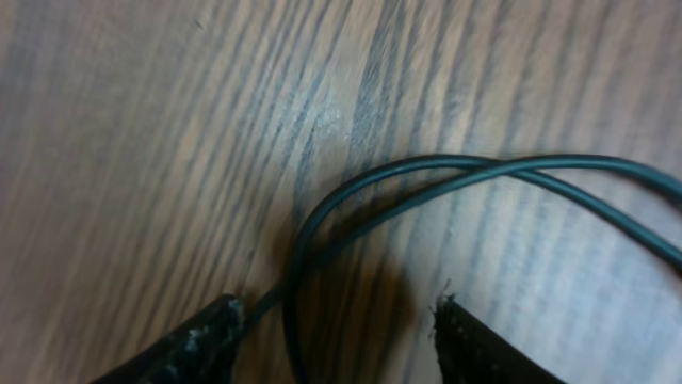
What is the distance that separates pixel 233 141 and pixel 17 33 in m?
0.07

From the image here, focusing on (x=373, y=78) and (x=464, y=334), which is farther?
(x=373, y=78)

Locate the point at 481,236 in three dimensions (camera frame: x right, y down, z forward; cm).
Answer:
(4.2, 1.3, 10.4)

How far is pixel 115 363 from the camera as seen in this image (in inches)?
4.24

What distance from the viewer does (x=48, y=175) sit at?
0.11 metres

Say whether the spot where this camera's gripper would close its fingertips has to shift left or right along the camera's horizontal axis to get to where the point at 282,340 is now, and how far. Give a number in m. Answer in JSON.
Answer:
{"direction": "left", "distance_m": 0.017}

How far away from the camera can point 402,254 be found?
0.343 feet

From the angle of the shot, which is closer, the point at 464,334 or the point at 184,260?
the point at 464,334

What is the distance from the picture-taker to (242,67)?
104 millimetres

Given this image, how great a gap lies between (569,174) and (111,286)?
14.4cm

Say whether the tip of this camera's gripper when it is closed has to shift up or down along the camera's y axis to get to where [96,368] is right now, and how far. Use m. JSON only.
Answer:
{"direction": "down", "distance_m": 0.022}

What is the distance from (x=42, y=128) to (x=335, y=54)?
94 mm

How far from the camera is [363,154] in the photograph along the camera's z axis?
4.10 inches

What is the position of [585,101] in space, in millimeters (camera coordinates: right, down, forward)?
(72, -27, 102)

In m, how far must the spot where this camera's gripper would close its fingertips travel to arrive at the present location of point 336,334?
0.01

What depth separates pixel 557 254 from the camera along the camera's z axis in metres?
0.10

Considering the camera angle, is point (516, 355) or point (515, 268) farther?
point (515, 268)

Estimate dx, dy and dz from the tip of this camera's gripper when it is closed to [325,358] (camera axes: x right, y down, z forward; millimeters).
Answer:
(-4, 17, 11)

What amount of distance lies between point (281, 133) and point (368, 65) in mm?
33

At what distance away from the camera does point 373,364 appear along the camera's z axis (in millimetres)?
106

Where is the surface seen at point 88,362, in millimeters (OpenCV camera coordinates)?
(-80, 53, 108)

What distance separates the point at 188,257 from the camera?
10.6 centimetres

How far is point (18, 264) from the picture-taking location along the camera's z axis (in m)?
0.11
